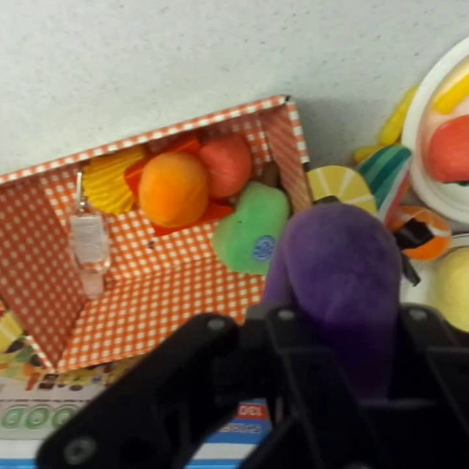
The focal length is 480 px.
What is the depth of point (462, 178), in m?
0.386
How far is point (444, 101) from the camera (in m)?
0.387
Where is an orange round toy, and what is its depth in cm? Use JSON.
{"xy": [174, 188], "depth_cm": 34.0}
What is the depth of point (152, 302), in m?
0.449
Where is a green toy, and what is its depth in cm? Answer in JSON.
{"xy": [251, 228], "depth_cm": 39.0}
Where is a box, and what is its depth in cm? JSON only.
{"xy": [2, 251], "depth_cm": 38.7}
